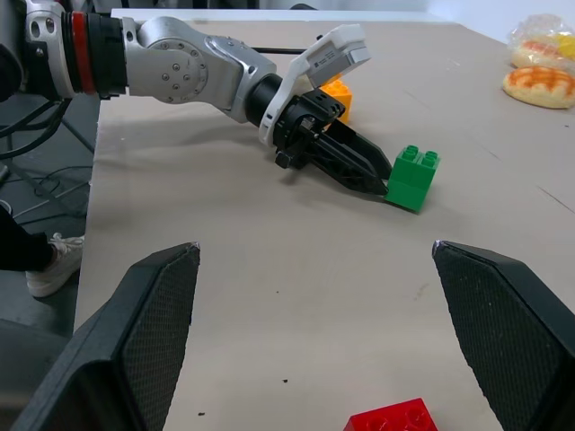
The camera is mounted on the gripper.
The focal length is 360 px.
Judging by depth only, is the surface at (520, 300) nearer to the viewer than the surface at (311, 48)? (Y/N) Y
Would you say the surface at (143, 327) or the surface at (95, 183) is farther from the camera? the surface at (95, 183)
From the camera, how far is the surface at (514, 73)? 50.9 centimeters
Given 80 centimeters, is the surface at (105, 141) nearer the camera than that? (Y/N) Y
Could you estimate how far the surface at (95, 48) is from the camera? 25.8 centimeters
